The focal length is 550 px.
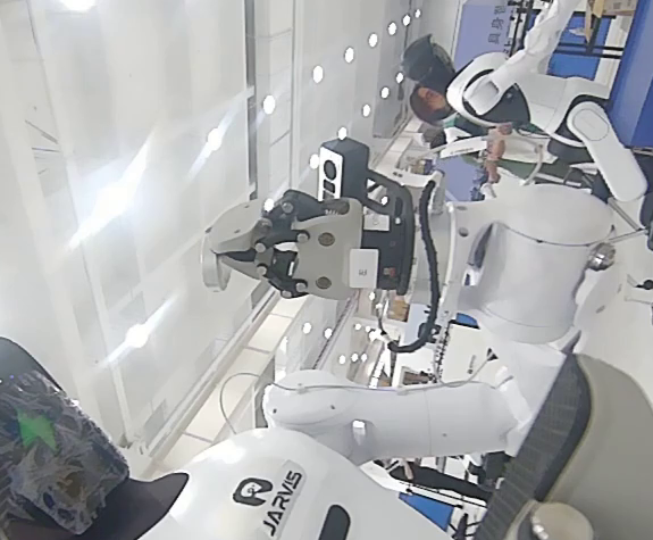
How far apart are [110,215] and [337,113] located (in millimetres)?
4271

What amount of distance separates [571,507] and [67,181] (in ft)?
15.514

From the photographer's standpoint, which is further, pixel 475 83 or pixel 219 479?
pixel 475 83

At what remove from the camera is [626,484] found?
0.278ft

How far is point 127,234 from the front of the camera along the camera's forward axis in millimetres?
4880

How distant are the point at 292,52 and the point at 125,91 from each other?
2.737 metres

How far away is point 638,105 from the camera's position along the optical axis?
1422 millimetres

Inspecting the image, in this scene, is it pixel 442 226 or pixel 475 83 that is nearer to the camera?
pixel 442 226

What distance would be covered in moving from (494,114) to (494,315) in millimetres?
1896

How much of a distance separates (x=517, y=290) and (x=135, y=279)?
4.919 meters

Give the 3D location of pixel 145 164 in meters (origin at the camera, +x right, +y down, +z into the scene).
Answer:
(-1.590, -0.982, 5.017)

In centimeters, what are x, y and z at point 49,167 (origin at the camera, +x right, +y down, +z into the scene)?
(-211.2, -82.9, 413.9)

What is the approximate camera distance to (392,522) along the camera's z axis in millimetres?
484

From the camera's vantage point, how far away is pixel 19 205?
3837 millimetres

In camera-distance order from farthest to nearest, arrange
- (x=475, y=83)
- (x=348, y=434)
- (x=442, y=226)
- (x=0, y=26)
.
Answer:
1. (x=0, y=26)
2. (x=475, y=83)
3. (x=348, y=434)
4. (x=442, y=226)

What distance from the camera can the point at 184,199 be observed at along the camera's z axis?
18.073 feet

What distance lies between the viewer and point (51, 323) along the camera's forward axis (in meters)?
4.123

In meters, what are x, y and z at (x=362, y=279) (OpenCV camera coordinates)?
(0.032, 0.008, 0.427)

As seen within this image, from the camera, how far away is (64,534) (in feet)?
1.523

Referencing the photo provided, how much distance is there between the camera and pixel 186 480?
496mm

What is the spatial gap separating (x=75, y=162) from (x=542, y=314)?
4535 millimetres

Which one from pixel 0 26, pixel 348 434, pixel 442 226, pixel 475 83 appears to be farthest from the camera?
pixel 0 26

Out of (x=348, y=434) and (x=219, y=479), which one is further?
(x=348, y=434)
